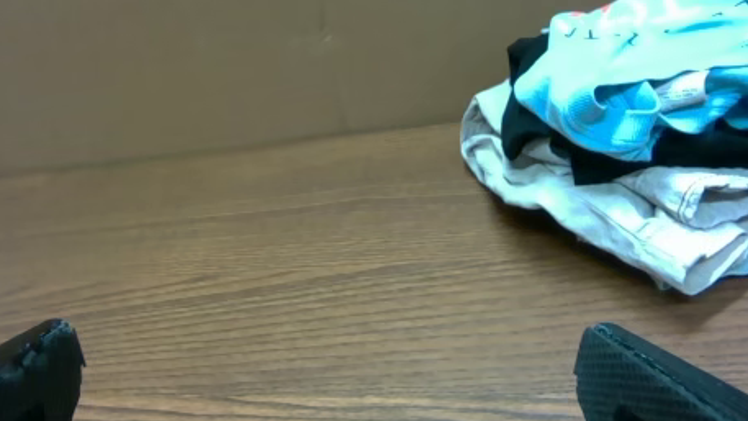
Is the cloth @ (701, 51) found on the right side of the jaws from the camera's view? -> yes
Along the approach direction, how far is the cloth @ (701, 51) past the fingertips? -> The cloth @ (701, 51) is 9.5in ahead.
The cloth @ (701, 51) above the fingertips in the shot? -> Yes.
